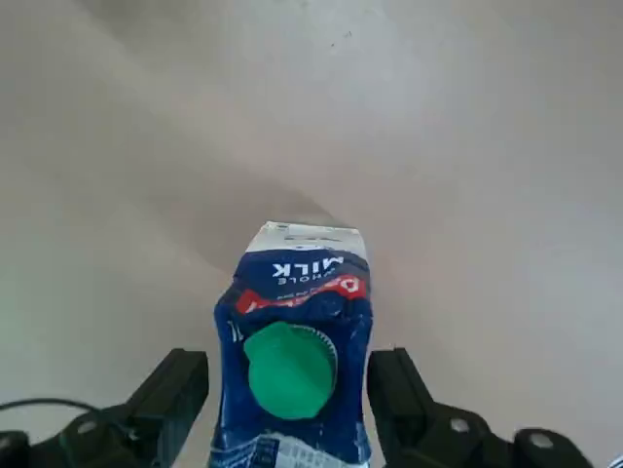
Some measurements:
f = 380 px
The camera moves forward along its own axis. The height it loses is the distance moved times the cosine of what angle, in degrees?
15 degrees
